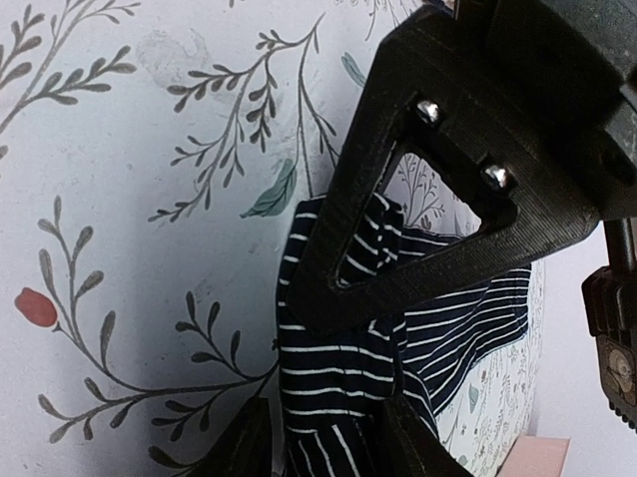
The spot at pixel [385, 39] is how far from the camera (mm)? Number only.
69
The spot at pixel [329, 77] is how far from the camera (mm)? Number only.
125
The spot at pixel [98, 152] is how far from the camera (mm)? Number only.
67
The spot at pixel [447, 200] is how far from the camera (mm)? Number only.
193
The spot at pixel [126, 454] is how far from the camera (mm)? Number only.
66
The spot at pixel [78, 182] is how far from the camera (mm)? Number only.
64
